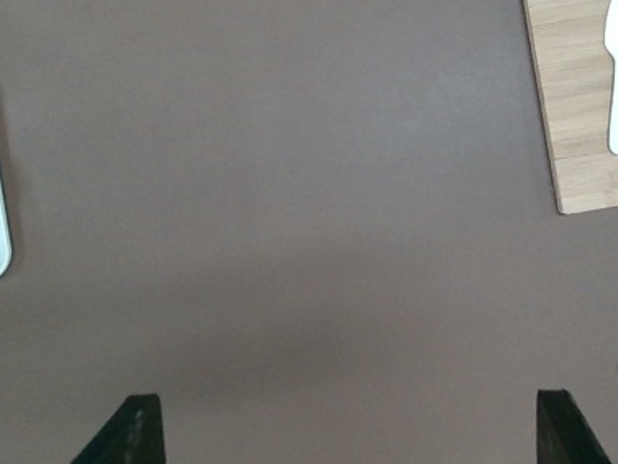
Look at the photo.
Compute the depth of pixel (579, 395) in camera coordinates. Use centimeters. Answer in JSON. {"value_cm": 62.6}
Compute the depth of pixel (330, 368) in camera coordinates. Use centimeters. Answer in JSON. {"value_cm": 65.7}
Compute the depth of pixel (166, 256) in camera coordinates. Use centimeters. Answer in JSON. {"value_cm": 66.6}
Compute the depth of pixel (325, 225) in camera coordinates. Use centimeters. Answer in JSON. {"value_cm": 64.1}
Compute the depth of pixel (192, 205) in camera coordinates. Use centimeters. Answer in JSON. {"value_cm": 65.6}
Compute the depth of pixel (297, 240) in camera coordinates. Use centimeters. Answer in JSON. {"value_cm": 64.6}
